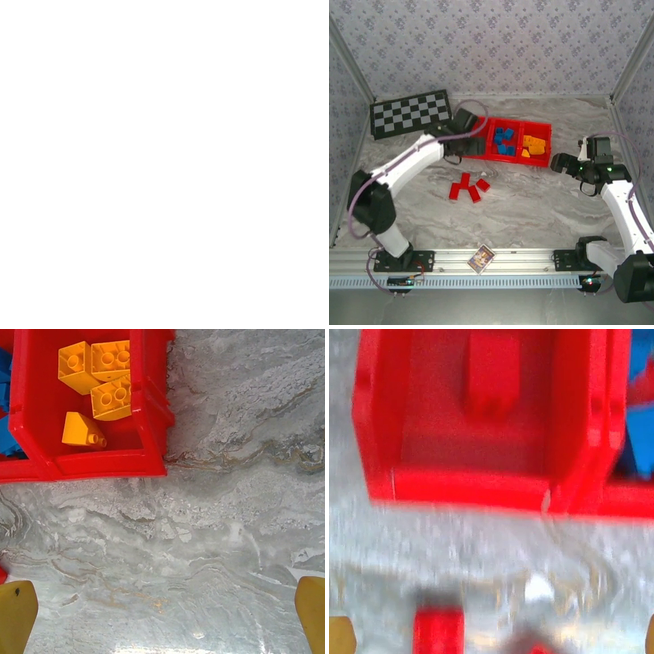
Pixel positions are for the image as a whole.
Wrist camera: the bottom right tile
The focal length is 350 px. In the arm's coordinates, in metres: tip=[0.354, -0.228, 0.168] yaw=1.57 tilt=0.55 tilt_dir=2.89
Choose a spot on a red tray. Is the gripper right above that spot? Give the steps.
Red tray: pixel (472, 481)
Spot straight below the gripper: (467, 573)
Offset right in the picture ~ 0.000 m
Offset up in the picture ~ 0.056 m
Picture right, in the arm's axes = (cos(yaw), sin(yaw)) = (cos(1.57), sin(1.57)) = (0.001, 1.000)
Picture up, in the arm's axes = (-sin(yaw), cos(yaw)) = (-1.000, 0.001)
Move = offset right * picture right + offset up * picture up = 0.000 * (0.001, 1.000) + 0.056 * (-1.000, 0.001) = (-0.056, 0.000) m
New position = tip + move = (0.354, -0.228) + (-0.056, 0.000) = (0.298, -0.228) m
Distance to move = sqrt((-0.056)**2 + 0.000**2) = 0.056 m
Lined up (within 0.02 m)? 0.056 >= 0.02, so no
